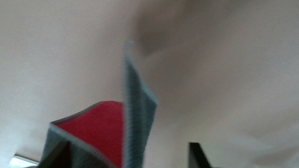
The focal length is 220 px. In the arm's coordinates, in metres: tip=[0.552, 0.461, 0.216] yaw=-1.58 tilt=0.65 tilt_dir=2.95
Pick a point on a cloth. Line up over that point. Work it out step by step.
Cloth: pixel (104, 130)
Going straight down, the gripper lands at: (132, 140)
Error right in the image: about -0.031 m
Error up in the image: about -0.022 m, ignoring height (the point only appears above the landing spot because of the viewpoint)
Image right, in the arm's axes = (cos(yaw), sin(yaw)) = (cos(-1.58), sin(-1.58)) = (-0.009, -1.000)
Image up, in the arm's axes = (-sin(yaw), cos(yaw)) = (1.000, -0.009)
Move = error right * image right + error up * image up = -0.031 * (-0.009, -1.000) + (-0.022) * (1.000, -0.009) = (-0.022, 0.031) m
New position = tip + move = (0.552, 0.461) + (-0.022, 0.031) = (0.530, 0.492) m
Distance to move = sqrt((-0.022)^2 + 0.031^2) = 0.038 m
Lined up already (within 0.02 m)? 0.038 >= 0.02, so no
